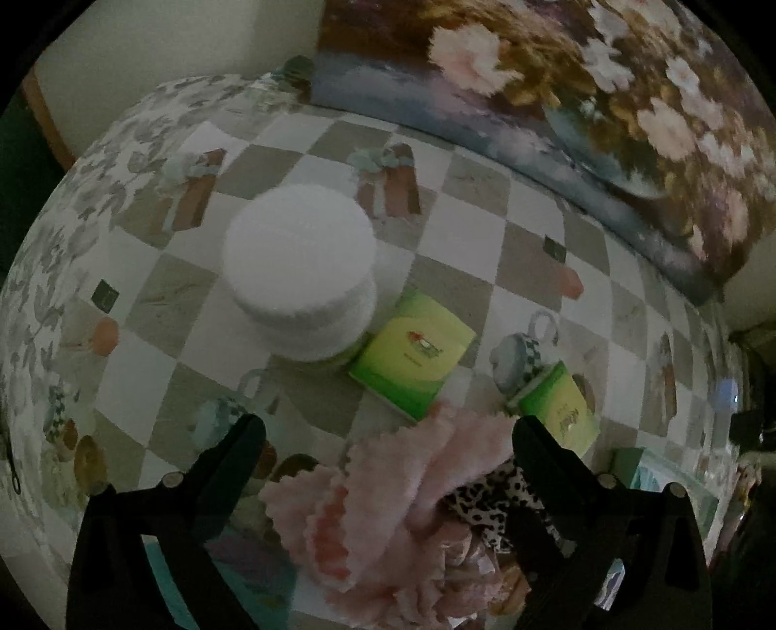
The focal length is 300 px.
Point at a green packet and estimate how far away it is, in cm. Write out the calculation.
Pixel: (413, 355)
Endpoints: (383, 398), (444, 308)
Size in pixels = √((444 − 383)² + (398 − 308)²) = 109 px
True size ≈ 6.3 cm
Depth = focal length × true size / size in pixels = 300 × 6.3 / 109 = 17.3 cm
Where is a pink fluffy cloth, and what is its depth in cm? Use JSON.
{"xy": [370, 530], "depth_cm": 11.7}
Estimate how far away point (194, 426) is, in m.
0.15
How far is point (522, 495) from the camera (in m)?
0.13
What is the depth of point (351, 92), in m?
0.23
